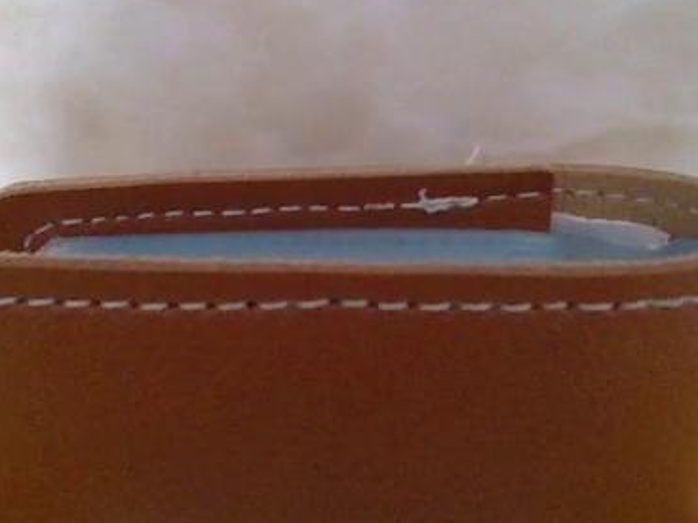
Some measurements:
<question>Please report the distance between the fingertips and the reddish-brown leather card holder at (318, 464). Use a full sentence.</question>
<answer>The gap from the gripper tips to the reddish-brown leather card holder at (318, 464) is around 31 mm.</answer>
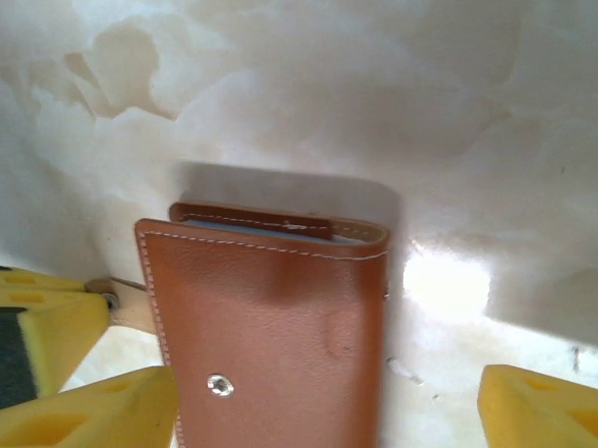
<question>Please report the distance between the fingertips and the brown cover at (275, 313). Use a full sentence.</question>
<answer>The gap from the gripper tips to the brown cover at (275, 313) is around 25 mm.</answer>
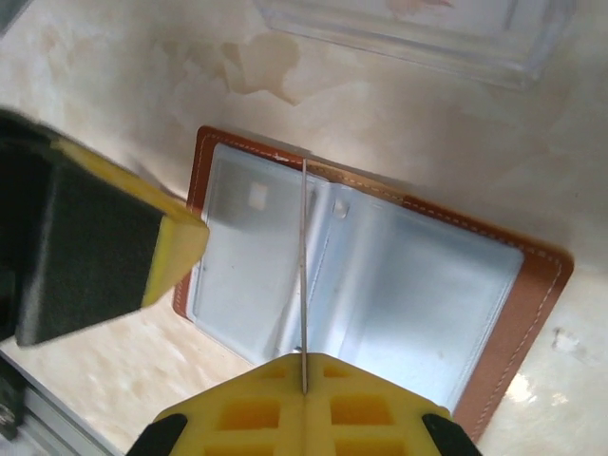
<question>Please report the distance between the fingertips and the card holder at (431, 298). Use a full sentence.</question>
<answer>The gap from the gripper tips to the card holder at (431, 298) is around 66 mm.</answer>
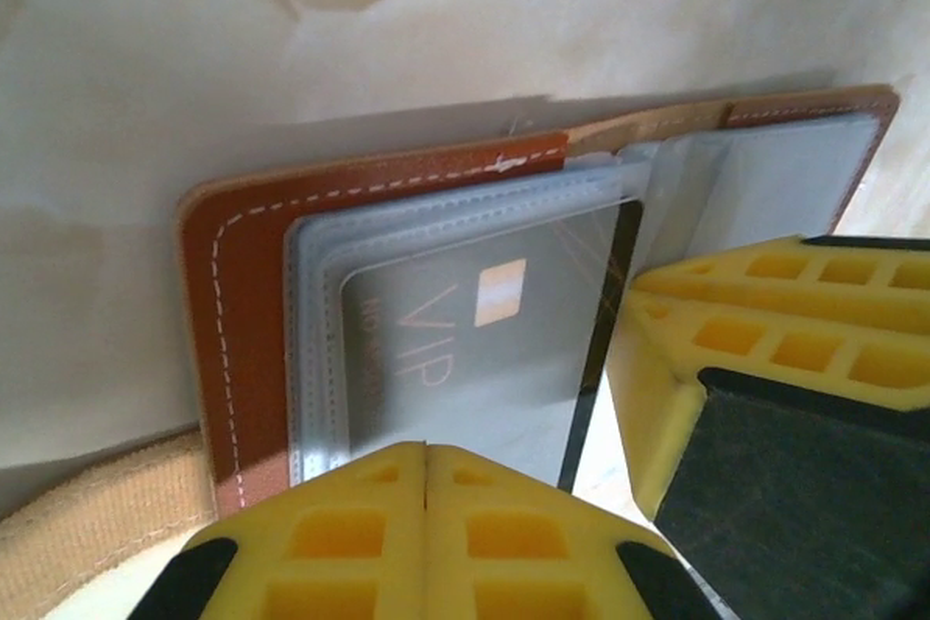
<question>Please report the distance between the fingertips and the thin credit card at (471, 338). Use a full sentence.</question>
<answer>The gap from the gripper tips to the thin credit card at (471, 338) is around 22 mm.</answer>
